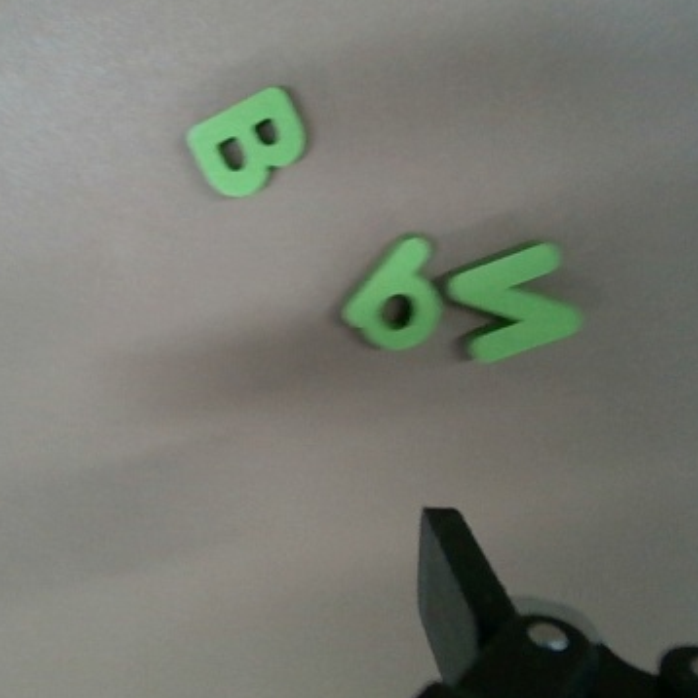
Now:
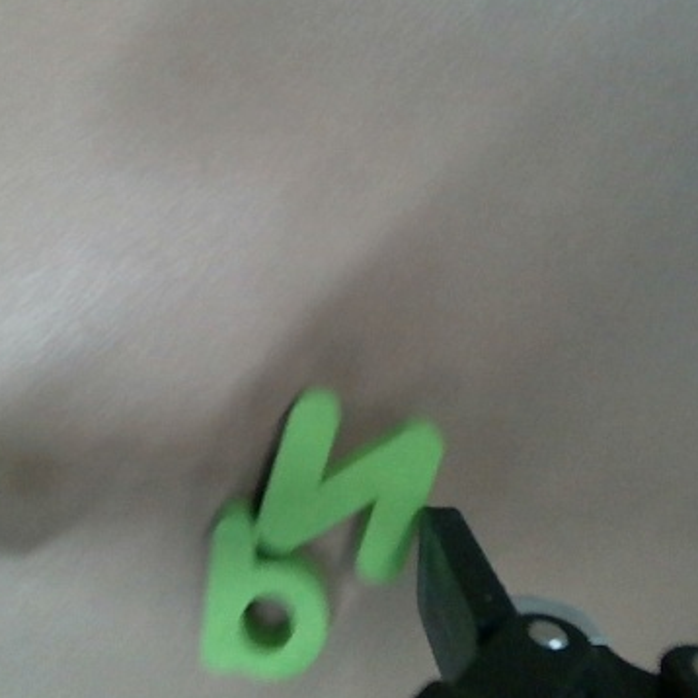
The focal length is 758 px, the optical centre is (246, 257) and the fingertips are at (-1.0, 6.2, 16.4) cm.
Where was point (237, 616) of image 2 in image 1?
[383, 297]
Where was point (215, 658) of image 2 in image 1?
[354, 314]
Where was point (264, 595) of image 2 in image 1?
[406, 295]
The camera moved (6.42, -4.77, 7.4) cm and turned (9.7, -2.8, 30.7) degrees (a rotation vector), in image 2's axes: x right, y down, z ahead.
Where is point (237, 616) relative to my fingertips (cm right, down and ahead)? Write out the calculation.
Match in image 1: (383, 297)
Lens distortion: small
Without the rotation = (383, 297) rotated by (-9.7, 2.8, -30.7) degrees = (458, 335)
Disparity in y = 335 - 616 = -281 px
Pixels from centre = 335 - 257 = 78 px
Depth = (focal length × move down - pixels from centre × move ahead) / disparity = (758 × (-4.77) - 78 × 7.4) / (-281) = (-3615.66 - 577.2) / (-281) = -4192.86 / (-281) = 14.9 cm
Right of the camera = (x - centre x) × depth / focal length = (237 - 246) × 14.9 / 758 = -0.2 cm
Down from the camera = (y - centre y) × depth / focal length = (616 - 257) × 14.9 / 758 = 7.1 cm
From the fingertips = (right, down, depth) - fingertips = (-0.2, 7.1, 14.9) - (-1.0, 6.2, 16.4) = (0.8, 0.9, -1.5) cm
Between the fingers? yes
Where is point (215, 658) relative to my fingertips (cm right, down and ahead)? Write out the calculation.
Match in image 1: (354, 314)
Lens distortion: small
Without the rotation = (354, 314) rotated by (-9.7, 2.8, -30.7) degrees = (442, 365)
Disparity in y = 365 - 658 = -293 px
Pixels from centre = 365 - 257 = 108 px
Depth = (focal length × move down - pixels from centre × move ahead) / disparity = (758 × (-4.77) - 108 × 7.4) / (-293) = (-3615.66 - 799.2) / (-293) = -4414.86 / (-293) = 15.1 cm
Right of the camera = (x - centre x) × depth / focal length = (215 - 246) × 15.1 / 758 = -0.6 cm
Down from the camera = (y - centre y) × depth / focal length = (658 - 257) × 15.1 / 758 = 8.0 cm
From the fingertips = (right, down, depth) - fingertips = (-0.6, 8.0, 15.1) - (-1.0, 6.2, 16.4) = (0.4, 1.8, -1.3) cm
Between the fingers? maybe
